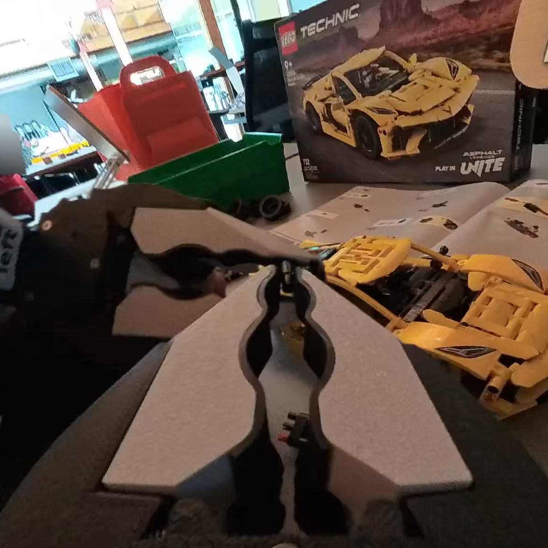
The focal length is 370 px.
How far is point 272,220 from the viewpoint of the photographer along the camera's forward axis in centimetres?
63.5

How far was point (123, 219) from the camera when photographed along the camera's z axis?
0.202m

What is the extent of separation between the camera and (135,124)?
113.4cm

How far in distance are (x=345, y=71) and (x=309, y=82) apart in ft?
0.260

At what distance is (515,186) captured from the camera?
0.476 m

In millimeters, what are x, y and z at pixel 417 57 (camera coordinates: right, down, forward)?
(190, -276, 509)

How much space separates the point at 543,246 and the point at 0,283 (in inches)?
15.78

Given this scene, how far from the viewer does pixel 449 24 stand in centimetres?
46.6

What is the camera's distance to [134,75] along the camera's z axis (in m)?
1.149

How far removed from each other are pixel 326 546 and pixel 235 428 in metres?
0.028

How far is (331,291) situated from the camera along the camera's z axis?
0.116 m

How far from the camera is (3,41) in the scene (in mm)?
5408

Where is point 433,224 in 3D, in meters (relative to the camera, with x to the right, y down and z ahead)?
(0.175, -0.052, 0.406)

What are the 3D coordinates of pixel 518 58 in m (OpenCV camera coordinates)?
(0.256, -0.220, 0.401)

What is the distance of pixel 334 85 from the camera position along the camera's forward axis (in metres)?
0.623
